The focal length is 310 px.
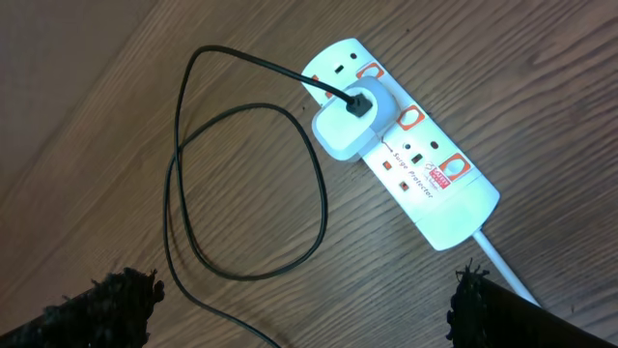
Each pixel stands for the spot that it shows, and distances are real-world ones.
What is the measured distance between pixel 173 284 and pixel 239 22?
332mm

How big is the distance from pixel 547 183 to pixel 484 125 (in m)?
0.065

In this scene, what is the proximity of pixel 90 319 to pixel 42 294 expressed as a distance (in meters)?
0.597

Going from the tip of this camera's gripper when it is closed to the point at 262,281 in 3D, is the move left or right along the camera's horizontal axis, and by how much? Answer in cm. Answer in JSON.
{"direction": "left", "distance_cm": 4.8}

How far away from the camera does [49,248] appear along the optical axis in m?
0.502

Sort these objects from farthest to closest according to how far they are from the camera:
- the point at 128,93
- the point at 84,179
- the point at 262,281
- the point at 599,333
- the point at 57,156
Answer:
the point at 57,156 > the point at 84,179 > the point at 128,93 > the point at 262,281 > the point at 599,333

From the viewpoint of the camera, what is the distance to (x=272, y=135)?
34.6 centimetres

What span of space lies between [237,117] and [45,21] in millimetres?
269

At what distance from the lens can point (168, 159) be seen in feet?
1.338

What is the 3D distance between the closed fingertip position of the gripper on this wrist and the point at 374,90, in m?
0.186

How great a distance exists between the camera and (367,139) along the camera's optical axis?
0.814 ft

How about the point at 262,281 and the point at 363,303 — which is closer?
the point at 363,303

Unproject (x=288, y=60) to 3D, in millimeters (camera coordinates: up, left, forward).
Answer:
(123, 20, 344)

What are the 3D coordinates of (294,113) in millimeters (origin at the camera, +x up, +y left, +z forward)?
(63, 13, 337)

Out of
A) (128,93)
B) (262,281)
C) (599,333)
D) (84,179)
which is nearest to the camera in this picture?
(599,333)

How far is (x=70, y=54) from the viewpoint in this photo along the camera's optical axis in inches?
16.92

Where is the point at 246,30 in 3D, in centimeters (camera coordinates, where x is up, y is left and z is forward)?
(16.8, 7.0, 36.9)

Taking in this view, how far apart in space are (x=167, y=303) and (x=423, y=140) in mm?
359

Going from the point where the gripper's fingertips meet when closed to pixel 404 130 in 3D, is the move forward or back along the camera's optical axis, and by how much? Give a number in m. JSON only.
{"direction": "forward", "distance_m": 0.170}

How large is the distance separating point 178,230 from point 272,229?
0.137 meters

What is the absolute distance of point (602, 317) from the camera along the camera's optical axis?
22.6 centimetres

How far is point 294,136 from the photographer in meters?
0.335

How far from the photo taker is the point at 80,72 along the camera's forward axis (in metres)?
0.458

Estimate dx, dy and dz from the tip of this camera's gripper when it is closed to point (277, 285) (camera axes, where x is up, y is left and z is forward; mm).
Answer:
(-85, 30, 238)

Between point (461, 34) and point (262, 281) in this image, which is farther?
point (262, 281)

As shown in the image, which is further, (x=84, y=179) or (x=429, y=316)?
(x=84, y=179)

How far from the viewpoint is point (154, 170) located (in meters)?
0.416
